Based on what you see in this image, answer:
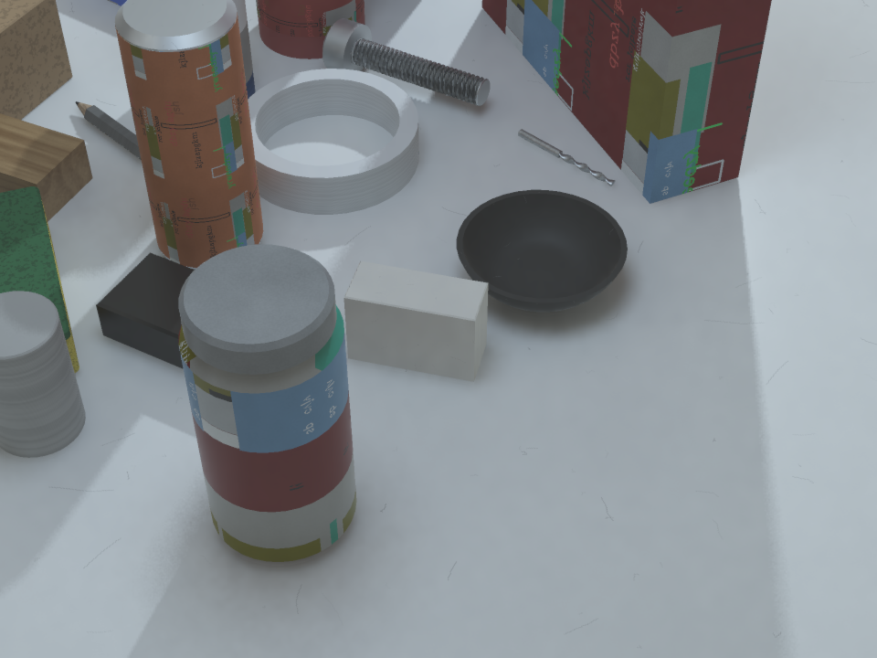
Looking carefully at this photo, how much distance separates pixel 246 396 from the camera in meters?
0.486

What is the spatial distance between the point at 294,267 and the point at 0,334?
14.4cm

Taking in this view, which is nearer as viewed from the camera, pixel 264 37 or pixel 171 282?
pixel 171 282

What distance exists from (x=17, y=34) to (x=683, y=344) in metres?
0.390

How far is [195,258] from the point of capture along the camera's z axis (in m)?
0.675

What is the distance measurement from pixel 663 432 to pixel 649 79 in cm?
18.2

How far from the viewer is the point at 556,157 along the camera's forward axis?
0.748 metres

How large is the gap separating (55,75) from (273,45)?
0.126m

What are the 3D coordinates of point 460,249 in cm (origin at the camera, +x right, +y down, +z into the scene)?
(1.1, -3.7, 66.0)

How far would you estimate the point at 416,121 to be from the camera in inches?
28.80

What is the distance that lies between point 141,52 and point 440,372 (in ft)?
0.628

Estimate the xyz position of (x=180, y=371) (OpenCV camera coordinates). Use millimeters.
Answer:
(-118, 19, 637)

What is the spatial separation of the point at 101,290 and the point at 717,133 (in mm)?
316

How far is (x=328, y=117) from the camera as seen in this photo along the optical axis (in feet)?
2.540

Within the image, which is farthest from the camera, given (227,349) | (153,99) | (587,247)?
(587,247)

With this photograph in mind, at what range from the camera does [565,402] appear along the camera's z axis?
62.3 cm

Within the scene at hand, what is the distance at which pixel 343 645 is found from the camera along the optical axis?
0.534 metres

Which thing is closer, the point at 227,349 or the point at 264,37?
the point at 227,349

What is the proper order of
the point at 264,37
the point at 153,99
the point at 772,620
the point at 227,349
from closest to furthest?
the point at 227,349, the point at 772,620, the point at 153,99, the point at 264,37

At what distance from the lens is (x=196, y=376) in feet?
1.611

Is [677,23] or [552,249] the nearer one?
[677,23]

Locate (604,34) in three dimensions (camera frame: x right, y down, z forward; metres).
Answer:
(0.085, -0.150, 0.711)

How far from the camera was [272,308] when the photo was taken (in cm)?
48.6
